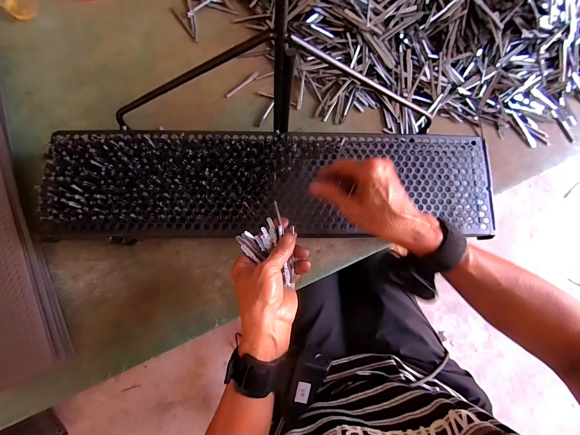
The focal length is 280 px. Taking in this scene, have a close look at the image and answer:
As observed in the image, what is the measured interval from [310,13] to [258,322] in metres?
0.485

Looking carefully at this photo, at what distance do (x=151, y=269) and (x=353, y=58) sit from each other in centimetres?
46.1

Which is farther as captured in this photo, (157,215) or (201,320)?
(201,320)

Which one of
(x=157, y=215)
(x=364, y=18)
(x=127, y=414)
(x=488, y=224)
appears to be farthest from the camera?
(x=127, y=414)

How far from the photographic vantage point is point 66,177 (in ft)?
1.154

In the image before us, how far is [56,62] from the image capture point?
1.525 ft

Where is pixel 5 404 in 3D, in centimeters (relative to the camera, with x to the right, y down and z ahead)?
(-37.0, 24.3, 36.2)

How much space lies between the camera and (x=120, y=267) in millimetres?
417

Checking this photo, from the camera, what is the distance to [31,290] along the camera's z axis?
377mm

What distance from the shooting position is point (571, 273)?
3.403ft

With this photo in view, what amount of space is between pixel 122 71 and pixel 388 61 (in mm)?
446

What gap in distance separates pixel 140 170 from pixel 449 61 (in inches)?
19.47

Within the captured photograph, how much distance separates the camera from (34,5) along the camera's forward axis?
47.5cm

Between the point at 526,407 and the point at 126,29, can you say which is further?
the point at 526,407

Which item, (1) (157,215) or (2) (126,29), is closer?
(1) (157,215)

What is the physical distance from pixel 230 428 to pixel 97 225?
0.924 feet

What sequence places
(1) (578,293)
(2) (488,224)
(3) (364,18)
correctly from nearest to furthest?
1. (2) (488,224)
2. (3) (364,18)
3. (1) (578,293)

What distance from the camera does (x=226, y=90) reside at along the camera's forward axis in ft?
1.538

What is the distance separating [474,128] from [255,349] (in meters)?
0.491

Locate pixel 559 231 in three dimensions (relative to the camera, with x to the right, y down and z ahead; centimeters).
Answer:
(100.2, 5.4, 103.6)

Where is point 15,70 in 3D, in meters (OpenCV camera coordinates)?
(-0.444, -0.237, 0.450)

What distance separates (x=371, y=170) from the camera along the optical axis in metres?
0.274

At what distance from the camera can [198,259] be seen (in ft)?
1.390
